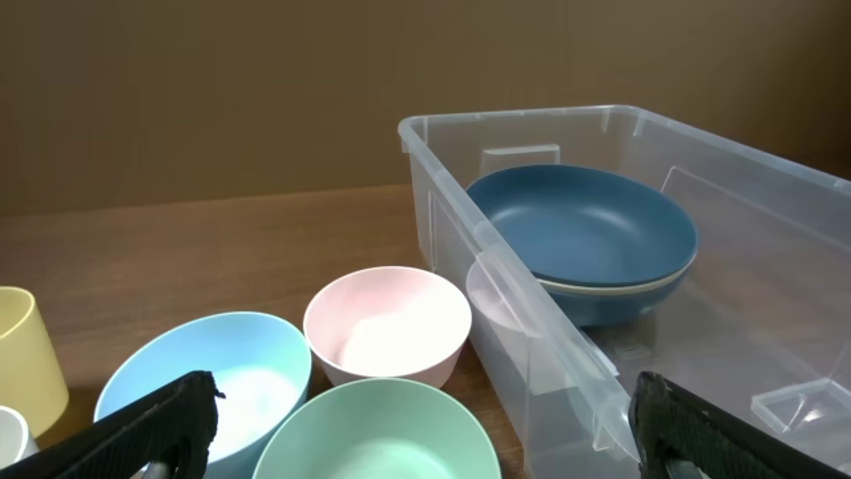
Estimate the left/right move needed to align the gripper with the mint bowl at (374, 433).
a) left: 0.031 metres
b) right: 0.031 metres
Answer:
a
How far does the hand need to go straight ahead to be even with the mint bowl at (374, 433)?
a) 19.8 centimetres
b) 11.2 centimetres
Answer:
b
